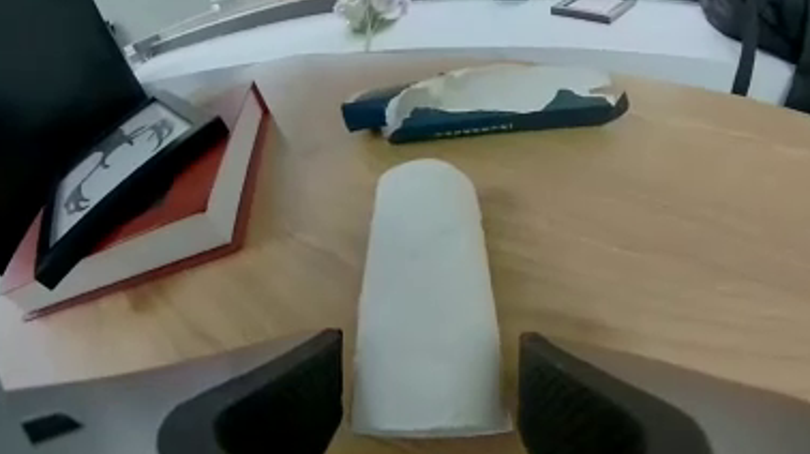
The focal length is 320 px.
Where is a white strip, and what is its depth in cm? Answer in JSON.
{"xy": [427, 266], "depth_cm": 9.7}
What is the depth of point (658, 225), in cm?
12.9
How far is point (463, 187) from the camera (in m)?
0.139
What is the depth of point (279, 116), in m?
0.269
